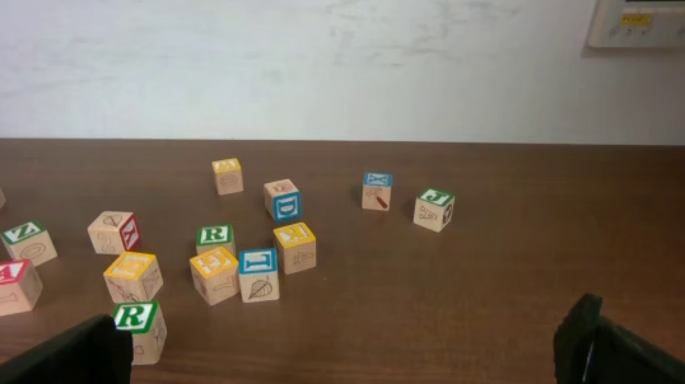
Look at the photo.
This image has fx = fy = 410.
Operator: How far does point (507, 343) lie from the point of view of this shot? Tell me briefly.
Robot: Looks like 30.8 cm.
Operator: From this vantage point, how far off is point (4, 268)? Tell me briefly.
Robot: Roughly 31.4 cm.
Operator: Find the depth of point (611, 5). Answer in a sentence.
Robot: It's 53.0 cm away.
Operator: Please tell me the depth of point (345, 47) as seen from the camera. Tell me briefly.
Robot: Approximately 55.7 cm.
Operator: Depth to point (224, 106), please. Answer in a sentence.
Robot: It's about 59.7 cm away.
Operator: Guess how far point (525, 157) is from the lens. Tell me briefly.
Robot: Around 58.8 cm.
